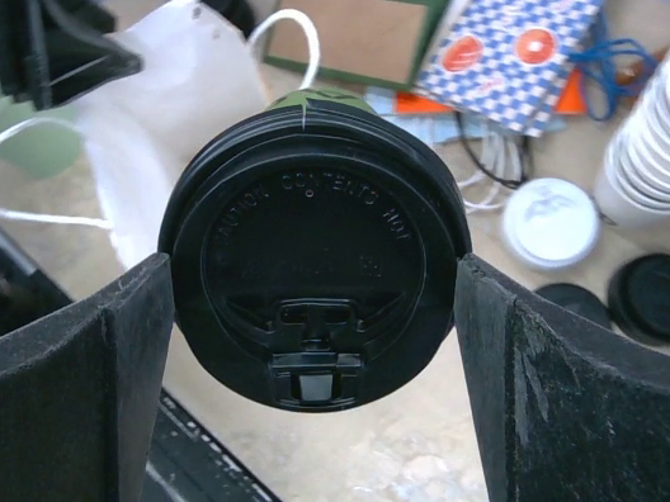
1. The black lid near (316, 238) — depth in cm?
I'd estimate 14.2 cm.
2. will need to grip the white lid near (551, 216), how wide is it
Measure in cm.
Roughly 8.8 cm.
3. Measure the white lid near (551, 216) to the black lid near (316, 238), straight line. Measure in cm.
Roughly 46.2 cm in a straight line.
